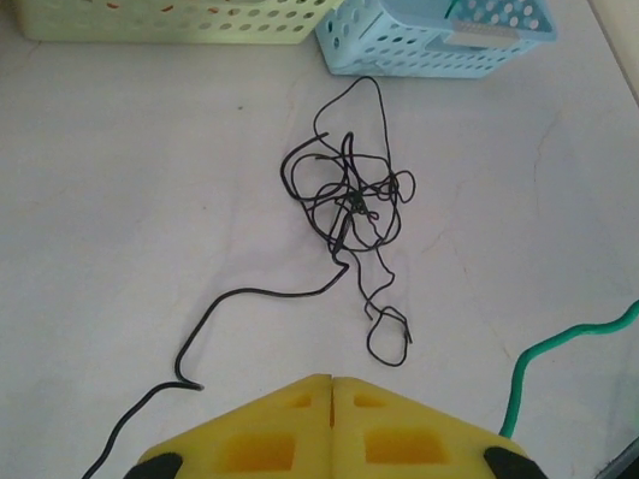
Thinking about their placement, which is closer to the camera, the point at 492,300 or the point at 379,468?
the point at 379,468

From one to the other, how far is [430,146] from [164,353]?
0.273 meters

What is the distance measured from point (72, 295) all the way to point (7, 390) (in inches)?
1.98

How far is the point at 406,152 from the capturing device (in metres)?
0.389

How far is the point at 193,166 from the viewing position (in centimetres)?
29.5

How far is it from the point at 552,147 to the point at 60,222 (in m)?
0.469

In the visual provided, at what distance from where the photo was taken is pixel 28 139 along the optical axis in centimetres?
25.4

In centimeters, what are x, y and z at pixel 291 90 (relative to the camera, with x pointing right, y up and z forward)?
(-2.1, 11.1, 35.0)

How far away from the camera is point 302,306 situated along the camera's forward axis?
30.4 centimetres

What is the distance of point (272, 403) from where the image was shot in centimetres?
8.0

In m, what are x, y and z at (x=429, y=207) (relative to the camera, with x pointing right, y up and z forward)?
(0.089, 0.026, 0.384)

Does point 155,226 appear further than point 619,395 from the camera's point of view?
No

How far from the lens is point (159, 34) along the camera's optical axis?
0.967 feet

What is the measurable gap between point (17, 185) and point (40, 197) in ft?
0.040

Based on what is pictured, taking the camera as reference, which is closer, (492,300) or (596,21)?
(492,300)

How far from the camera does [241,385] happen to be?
271 mm

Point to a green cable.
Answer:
(578,332)

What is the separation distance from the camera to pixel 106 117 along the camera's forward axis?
0.278 meters
